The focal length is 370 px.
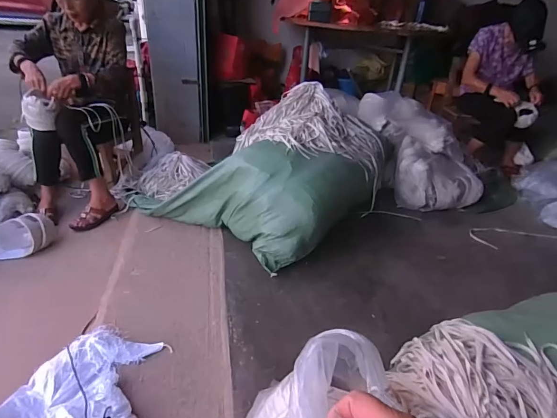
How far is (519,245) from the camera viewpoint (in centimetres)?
187.7

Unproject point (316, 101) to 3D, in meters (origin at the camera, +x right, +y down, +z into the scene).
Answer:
(0.177, -0.511, 1.768)

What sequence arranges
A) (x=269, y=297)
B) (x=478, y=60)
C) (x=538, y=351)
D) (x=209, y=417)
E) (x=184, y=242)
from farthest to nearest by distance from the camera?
1. (x=478, y=60)
2. (x=184, y=242)
3. (x=269, y=297)
4. (x=209, y=417)
5. (x=538, y=351)

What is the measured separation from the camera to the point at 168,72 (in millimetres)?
2397

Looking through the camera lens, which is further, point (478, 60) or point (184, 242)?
point (478, 60)

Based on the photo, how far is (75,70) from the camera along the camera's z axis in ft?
5.980

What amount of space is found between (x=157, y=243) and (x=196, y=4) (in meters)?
1.495

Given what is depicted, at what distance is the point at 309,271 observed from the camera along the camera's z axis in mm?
1448

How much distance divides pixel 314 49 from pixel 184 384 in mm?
2455

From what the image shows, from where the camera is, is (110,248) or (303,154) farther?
(110,248)

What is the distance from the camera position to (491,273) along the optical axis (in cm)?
167.4

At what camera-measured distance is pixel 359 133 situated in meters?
1.746

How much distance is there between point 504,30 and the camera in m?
2.293

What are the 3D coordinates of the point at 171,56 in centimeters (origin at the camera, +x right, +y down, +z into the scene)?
(-68.7, -96.9, 233.8)

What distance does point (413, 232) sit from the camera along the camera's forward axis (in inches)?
70.83

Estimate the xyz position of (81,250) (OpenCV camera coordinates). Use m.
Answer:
(-0.849, 0.180, 1.561)

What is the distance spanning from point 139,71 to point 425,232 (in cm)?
198.8

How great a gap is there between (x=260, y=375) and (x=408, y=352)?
0.412m

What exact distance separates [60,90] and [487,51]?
247.2 cm

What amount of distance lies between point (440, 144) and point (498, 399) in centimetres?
160.0

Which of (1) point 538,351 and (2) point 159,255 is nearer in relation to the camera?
(1) point 538,351

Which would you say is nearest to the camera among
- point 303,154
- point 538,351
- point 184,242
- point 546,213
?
point 538,351

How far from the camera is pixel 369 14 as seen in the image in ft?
7.549
